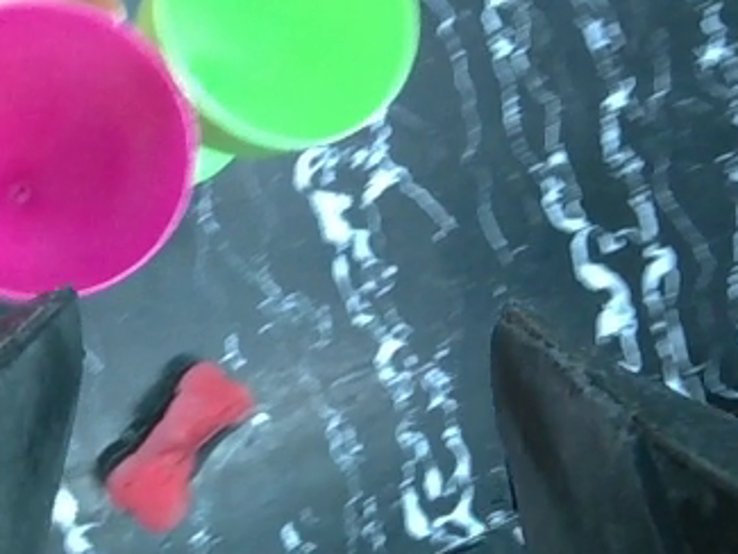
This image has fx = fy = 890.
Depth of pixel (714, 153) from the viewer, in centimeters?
approx. 55.4 cm
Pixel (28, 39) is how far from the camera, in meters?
approx. 0.249 m
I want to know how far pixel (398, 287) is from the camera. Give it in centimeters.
approx. 46.1 cm
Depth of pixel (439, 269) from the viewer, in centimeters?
approx. 47.2 cm
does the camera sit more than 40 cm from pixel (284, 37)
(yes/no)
no
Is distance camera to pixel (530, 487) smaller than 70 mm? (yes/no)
no
